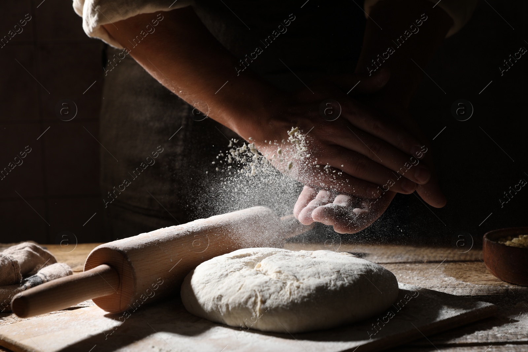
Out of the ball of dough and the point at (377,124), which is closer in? The ball of dough.
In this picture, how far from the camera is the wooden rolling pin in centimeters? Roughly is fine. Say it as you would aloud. Sixty-eight centimetres.
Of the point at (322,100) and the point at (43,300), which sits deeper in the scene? The point at (322,100).
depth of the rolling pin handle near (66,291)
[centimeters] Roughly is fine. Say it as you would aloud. Sixty-two centimetres.
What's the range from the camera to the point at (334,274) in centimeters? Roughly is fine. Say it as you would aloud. Sixty-four centimetres.
